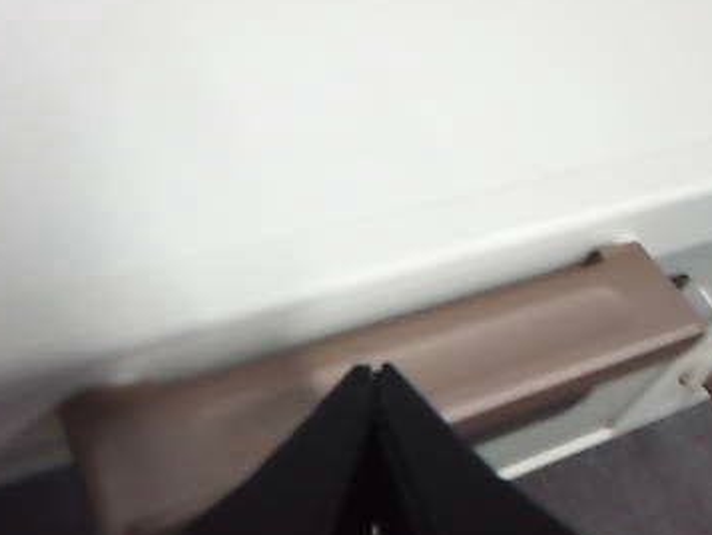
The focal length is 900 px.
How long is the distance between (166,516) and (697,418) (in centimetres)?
34.4

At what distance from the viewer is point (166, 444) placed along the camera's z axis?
6.19 inches

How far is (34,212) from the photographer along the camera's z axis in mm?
164

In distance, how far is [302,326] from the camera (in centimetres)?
17.2

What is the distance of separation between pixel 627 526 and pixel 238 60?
28.4 cm

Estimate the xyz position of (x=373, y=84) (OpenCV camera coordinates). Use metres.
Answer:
(0.004, -0.042, 0.205)

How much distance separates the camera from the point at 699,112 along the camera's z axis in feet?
0.74

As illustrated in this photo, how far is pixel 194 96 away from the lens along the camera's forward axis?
19.0cm

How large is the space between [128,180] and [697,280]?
17.4 centimetres

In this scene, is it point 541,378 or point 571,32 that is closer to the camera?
point 541,378

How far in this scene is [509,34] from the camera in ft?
0.75

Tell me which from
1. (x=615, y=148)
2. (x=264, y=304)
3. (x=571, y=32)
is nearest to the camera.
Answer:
(x=264, y=304)

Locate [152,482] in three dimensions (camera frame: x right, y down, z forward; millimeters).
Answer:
(-33, 35, 153)

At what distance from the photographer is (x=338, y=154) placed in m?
0.19

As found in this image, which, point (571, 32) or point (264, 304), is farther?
point (571, 32)

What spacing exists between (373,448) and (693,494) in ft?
1.11

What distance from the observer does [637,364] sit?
19.6cm

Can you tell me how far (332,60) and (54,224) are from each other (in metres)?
0.08

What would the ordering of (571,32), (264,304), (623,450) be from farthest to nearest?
1. (623,450)
2. (571,32)
3. (264,304)

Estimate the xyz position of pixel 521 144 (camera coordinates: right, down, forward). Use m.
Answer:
(0.038, -0.028, 0.203)

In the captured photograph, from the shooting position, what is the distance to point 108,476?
15.2cm

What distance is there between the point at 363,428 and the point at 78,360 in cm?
6.3

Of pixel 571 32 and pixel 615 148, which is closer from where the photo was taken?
pixel 615 148
